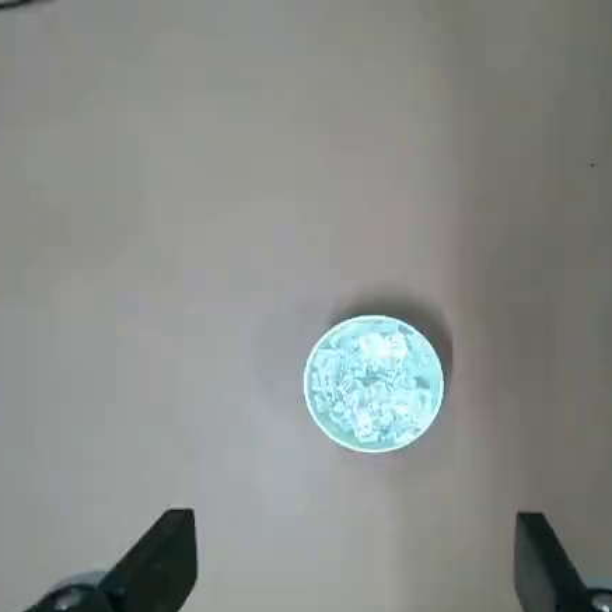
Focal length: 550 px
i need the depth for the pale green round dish The depth is 53.7 centimetres.
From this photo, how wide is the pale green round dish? I'd say 13.6 centimetres.
